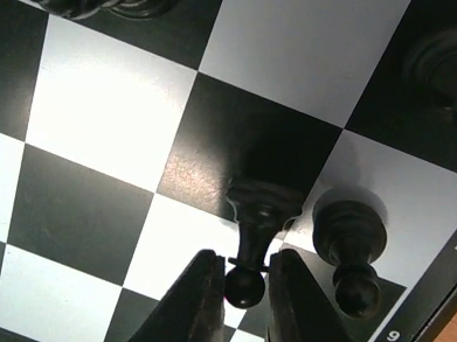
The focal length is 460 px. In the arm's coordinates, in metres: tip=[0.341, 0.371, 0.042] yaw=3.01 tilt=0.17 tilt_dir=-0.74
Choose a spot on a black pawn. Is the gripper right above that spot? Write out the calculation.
Black pawn: pixel (261, 223)
Where the gripper would land: (252, 265)
Gap right in the picture ≈ 0.001 m
Gap up in the picture ≈ 0.012 m
Picture right, in the arm's axes = (cos(yaw), sin(yaw)) = (cos(3.01), sin(3.01)) = (-0.991, 0.131)
Picture up, in the arm's axes = (-sin(yaw), cos(yaw)) = (-0.131, -0.991)
Move = gap right · picture right + gap up · picture up = 0.001 · (-0.991, 0.131) + 0.012 · (-0.131, -0.991) = (-0.003, -0.012) m
New position = tip + move = (0.341, 0.371) + (-0.003, -0.012) = (0.338, 0.359) m
Length of the move = √((-0.003)² + (-0.012)²) = 0.012 m
Lined up (within 0.02 m)? 0.012 < 0.02, so yes
